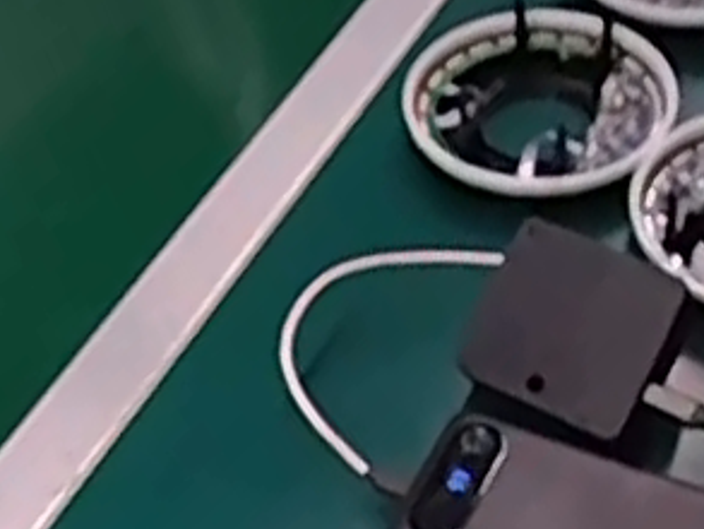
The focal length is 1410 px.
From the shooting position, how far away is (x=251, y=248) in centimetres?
66.9

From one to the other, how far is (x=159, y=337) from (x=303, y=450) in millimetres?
110

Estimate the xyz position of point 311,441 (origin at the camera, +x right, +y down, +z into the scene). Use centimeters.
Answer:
(-1.6, 7.1, 56.6)

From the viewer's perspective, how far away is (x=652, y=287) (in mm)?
544

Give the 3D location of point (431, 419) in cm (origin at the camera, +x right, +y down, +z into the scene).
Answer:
(3.2, 6.2, 56.3)

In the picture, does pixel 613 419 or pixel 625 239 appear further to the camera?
pixel 625 239

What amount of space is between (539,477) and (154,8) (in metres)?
1.01

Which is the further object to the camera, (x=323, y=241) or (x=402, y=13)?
(x=402, y=13)

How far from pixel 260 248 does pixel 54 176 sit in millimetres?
936

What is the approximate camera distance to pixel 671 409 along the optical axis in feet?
1.78

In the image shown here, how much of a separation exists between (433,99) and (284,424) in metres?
0.21

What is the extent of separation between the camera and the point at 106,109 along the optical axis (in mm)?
1501

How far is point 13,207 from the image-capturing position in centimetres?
158.6

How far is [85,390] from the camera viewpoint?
0.63m

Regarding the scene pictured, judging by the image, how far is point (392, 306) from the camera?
59.6cm

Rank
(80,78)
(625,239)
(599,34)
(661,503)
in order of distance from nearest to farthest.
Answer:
(661,503)
(625,239)
(599,34)
(80,78)

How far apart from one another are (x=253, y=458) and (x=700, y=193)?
0.24 metres

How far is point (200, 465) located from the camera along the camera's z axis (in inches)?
22.68

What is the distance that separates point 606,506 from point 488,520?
0.04 meters

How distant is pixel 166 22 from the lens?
143.3 cm

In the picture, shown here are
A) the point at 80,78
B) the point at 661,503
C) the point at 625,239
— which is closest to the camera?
the point at 661,503

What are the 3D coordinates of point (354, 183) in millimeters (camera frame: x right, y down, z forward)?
(1, -39, 684)

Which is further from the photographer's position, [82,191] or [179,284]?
[82,191]
